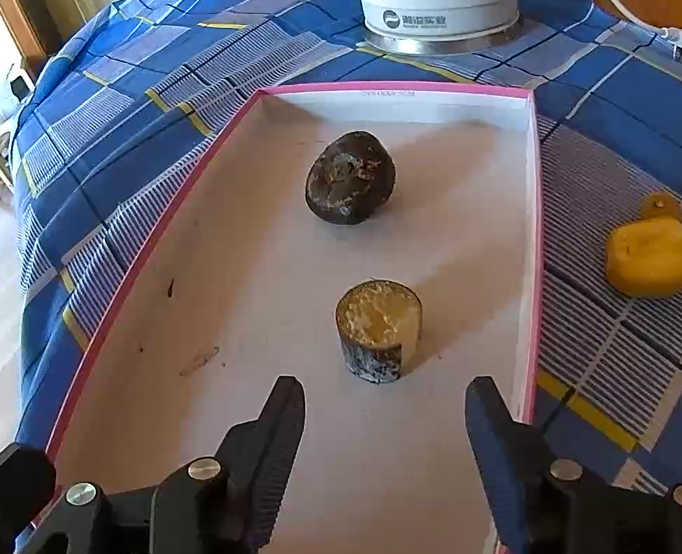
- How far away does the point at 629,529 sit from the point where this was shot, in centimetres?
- around 5.6 centimetres
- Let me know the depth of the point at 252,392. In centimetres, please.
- around 18.1 centimetres
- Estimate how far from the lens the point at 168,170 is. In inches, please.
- around 12.0 inches
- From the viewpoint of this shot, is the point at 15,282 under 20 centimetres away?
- no
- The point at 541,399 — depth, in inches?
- around 6.0 inches
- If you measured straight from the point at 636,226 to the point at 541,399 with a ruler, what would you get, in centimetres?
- around 9.3 centimetres
